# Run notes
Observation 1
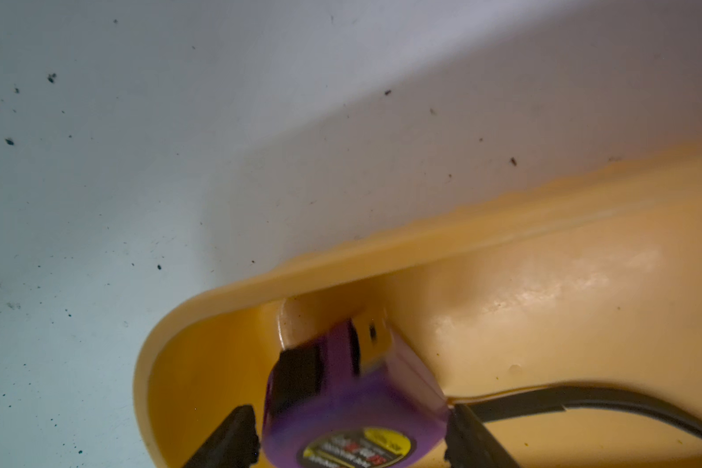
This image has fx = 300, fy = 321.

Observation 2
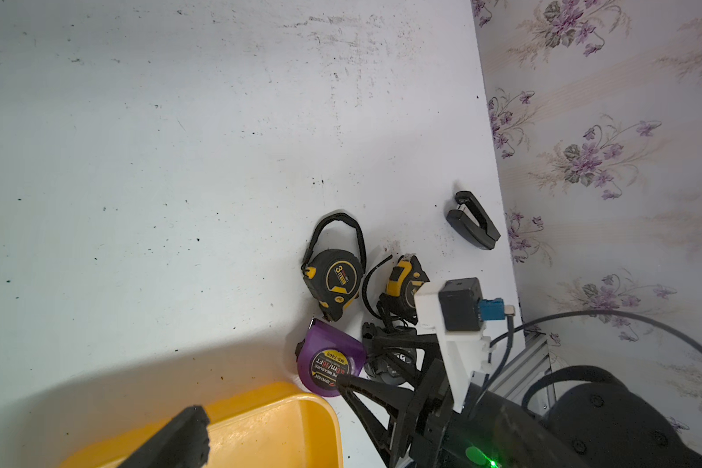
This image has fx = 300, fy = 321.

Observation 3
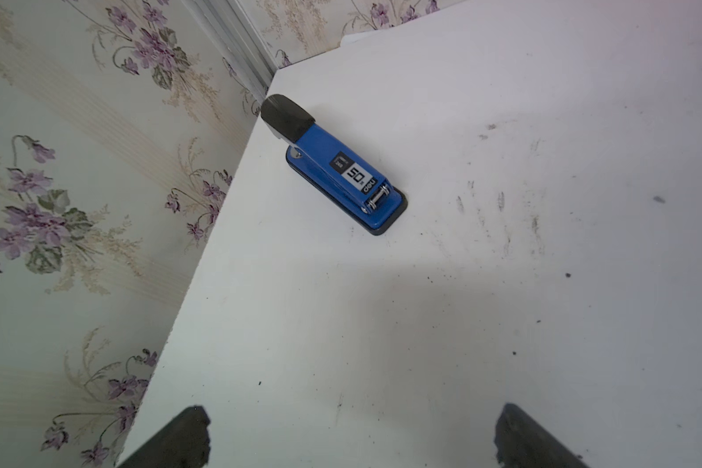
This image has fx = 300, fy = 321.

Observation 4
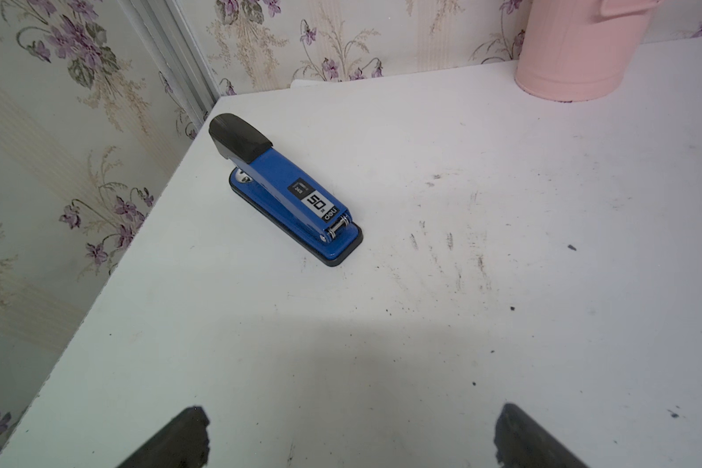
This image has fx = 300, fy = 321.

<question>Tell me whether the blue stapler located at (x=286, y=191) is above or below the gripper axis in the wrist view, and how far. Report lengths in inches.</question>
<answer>up 1.2</answer>
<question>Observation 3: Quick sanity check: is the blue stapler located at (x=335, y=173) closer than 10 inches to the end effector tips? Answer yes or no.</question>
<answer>Yes.</answer>
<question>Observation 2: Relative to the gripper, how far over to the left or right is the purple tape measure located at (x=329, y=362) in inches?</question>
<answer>left 0.9</answer>
